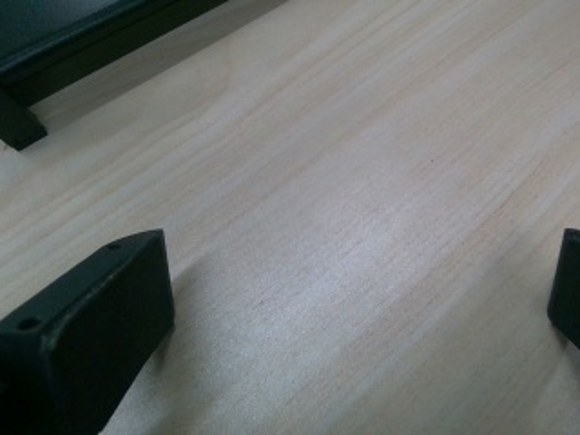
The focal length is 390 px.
1. What's the depth of the surface at x=102, y=174 in this frame?
12.7 cm.
2. Between the surface at x=309, y=162 and the surface at x=98, y=156, what's the distance?
6.7 cm.
3. What's the camera depth reading for the surface at x=98, y=156?
13.0 cm.
